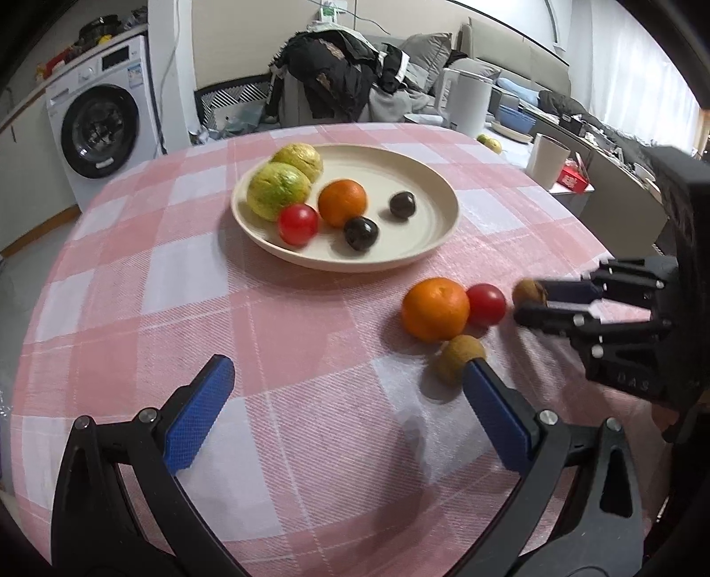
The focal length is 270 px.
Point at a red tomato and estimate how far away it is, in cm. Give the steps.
Pixel: (297, 223)
Edge pixels: (277, 225), (317, 225)
Size in the image = 317 - 277 = 40 px
Actual size ≈ 2.9 cm
Distance = focal length × actual size / size in the image = 270 × 2.9 / 40 = 19.6 cm
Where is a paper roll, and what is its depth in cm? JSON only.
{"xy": [548, 157], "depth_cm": 48.2}
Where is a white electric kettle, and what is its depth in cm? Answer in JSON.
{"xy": [462, 104], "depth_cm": 68.1}
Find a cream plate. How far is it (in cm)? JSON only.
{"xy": [385, 173], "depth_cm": 29.1}
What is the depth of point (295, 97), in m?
0.97
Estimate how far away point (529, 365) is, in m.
0.15
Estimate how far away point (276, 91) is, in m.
1.16
